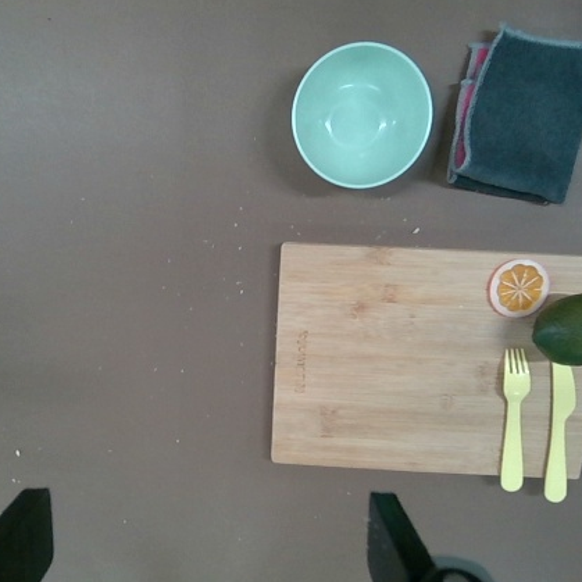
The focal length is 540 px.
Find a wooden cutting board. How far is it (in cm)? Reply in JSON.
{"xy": [402, 368], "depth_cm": 54.6}
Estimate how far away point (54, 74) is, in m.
0.516
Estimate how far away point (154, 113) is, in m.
0.519
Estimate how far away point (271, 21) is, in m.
0.493
